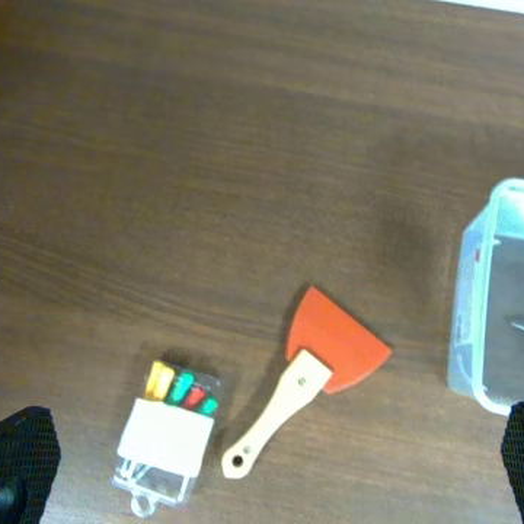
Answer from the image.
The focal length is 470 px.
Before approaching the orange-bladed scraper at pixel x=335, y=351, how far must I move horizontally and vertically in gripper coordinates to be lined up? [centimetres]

Aligning the claw with the orange-bladed scraper at pixel x=335, y=351 in the tool frame takes 4.8 centimetres to the right and 19.5 centimetres down.

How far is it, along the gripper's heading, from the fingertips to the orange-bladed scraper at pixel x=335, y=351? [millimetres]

That'd be 288 millimetres.

